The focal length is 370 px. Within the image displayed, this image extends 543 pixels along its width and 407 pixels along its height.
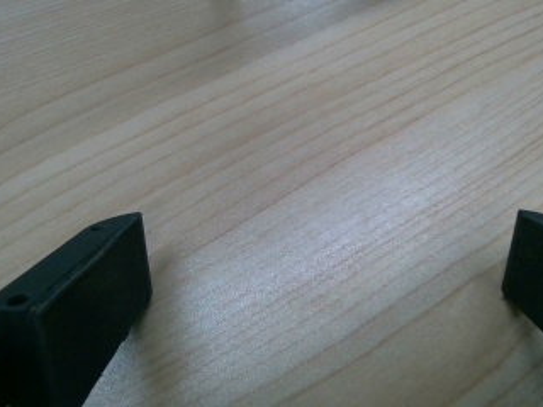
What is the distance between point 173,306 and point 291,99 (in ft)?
0.338

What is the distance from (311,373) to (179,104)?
127 millimetres

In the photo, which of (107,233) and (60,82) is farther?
(60,82)

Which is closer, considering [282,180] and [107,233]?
[107,233]

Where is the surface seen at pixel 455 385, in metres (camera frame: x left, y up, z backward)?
(-0.059, -0.059, -0.115)

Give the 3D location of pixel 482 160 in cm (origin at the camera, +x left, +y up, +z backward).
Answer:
(-8.9, 1.8, -15.1)

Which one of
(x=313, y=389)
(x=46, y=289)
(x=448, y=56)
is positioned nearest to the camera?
(x=46, y=289)

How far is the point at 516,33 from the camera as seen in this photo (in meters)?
0.184

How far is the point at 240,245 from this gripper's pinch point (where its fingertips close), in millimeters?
39

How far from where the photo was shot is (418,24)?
189mm

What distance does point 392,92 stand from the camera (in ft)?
0.556

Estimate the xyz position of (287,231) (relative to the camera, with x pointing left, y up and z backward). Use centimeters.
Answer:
(-0.6, -1.1, -14.2)

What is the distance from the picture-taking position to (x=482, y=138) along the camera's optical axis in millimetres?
156

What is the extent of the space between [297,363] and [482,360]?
61 millimetres

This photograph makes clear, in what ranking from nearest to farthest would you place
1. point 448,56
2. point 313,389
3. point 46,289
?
1. point 46,289
2. point 313,389
3. point 448,56

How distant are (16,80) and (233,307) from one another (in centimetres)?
15.8

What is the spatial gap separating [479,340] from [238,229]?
3.66 inches

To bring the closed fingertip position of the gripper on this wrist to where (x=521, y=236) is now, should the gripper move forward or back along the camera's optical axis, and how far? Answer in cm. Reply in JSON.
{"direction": "back", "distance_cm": 2.4}

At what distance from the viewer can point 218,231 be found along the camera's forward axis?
14.3 cm

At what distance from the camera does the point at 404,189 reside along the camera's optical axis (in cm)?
14.7

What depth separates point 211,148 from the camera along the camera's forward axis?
6.32 inches

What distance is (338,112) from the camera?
166 mm

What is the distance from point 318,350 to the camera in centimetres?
12.2

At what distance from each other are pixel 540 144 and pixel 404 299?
0.310 feet

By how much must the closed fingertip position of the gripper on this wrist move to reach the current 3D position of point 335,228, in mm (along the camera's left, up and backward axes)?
(-10, -2, -28)

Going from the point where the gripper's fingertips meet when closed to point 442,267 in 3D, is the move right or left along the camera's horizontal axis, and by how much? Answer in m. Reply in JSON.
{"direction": "right", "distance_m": 0.048}
